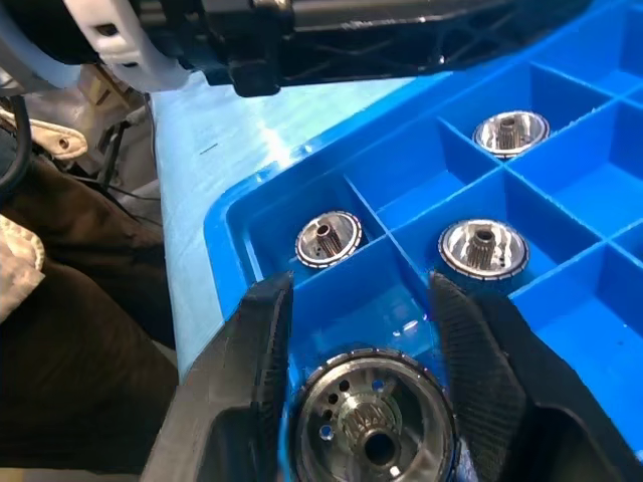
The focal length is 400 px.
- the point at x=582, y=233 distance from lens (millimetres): 144
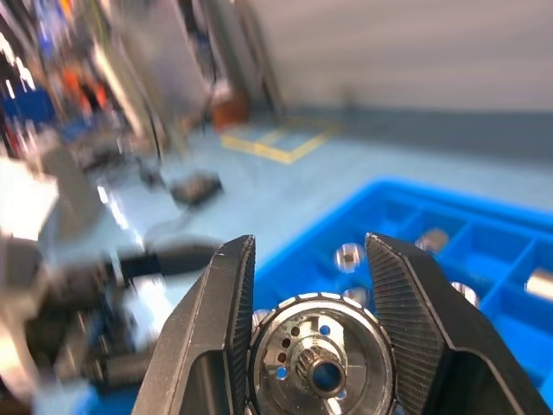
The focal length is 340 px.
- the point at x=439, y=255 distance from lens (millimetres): 302
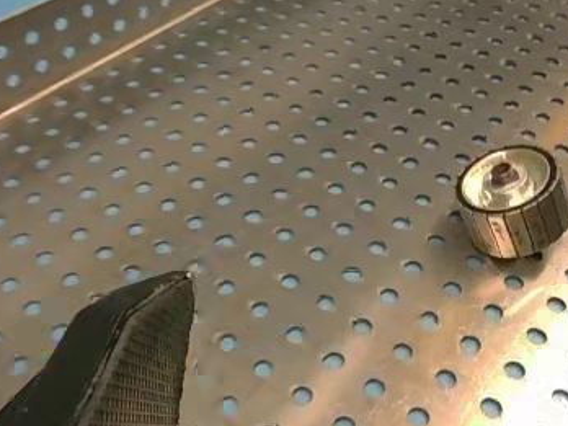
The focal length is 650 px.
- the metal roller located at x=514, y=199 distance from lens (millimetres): 225
